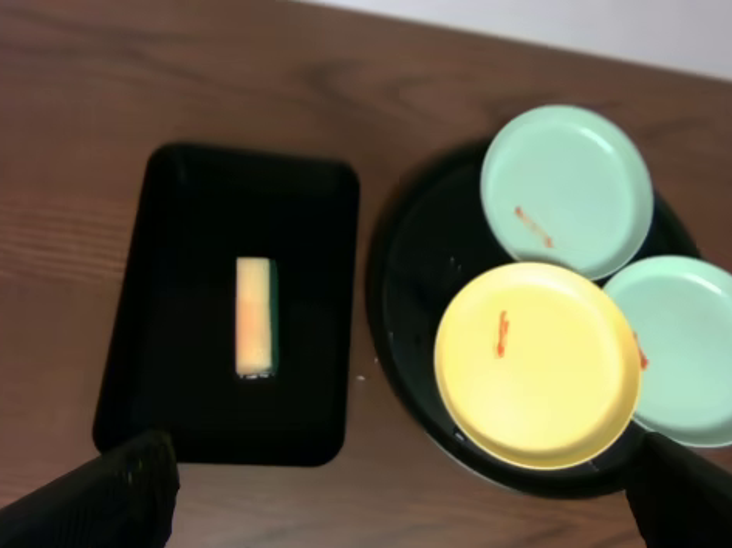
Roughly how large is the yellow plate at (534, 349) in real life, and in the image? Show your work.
Actual size ≈ 18.2 cm
Edge pixels: (537, 263), (537, 468)
Size in pixels = 468 - 263 = 205 px
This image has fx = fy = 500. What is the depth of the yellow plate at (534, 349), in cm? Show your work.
Depth = focal length · actual size / size in pixels = 500 · 18.2 / 205 = 44.4 cm
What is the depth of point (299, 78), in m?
0.53
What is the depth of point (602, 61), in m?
0.61
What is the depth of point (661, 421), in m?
0.47
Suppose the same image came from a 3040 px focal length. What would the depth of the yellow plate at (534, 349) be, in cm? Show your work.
Depth = focal length · actual size / size in pixels = 3040 · 18.2 / 205 = 269.9 cm
